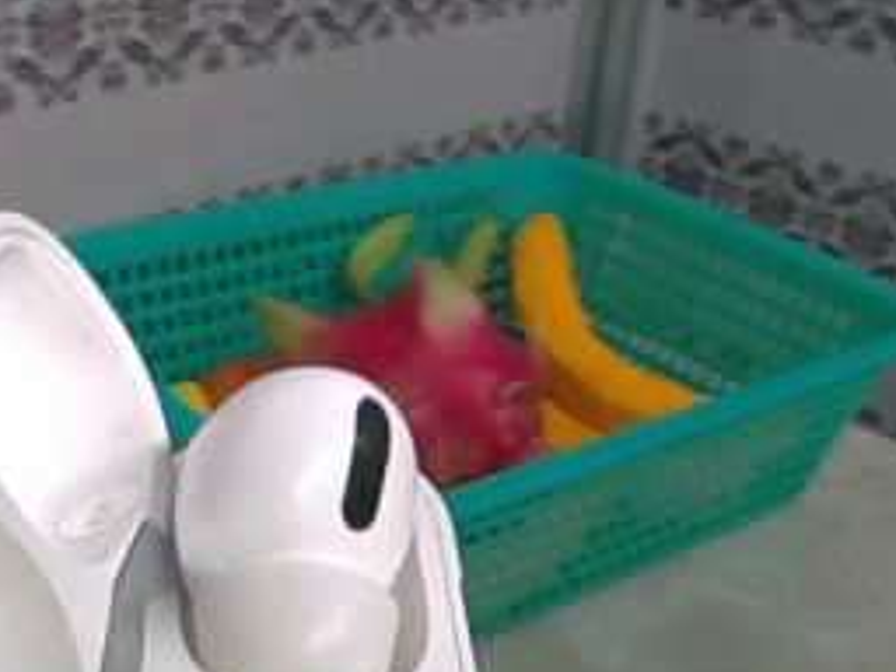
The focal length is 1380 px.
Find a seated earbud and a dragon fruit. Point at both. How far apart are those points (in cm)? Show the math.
Seated earbud: at (295, 484), depth: about 8.1 cm
Dragon fruit: at (428, 344), depth: about 56.1 cm
Gap in the image plane: about 6.5 cm
Depth gap = 56.1 - 8.1 = 48.0 cm
Distance = sqrt(gap in the image plane^2 + depth gap^2) = sqrt(6.5^2 + 48.0^2) = 48.4 cm
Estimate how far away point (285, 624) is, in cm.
7.8
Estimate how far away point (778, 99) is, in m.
0.80
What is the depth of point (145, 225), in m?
0.64
